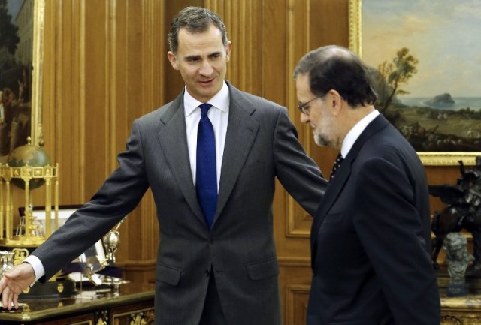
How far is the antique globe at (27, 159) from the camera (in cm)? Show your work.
Edges: (29, 137), (29, 188)
Physical span ≈ 29.3 cm
Apparent span = 188 - 137 = 51 px
Focal length ≈ 1520 px
Distance from the camera = focal length · physical span / apparent span = 1520 · 29.3 / 51 = 873.3 cm
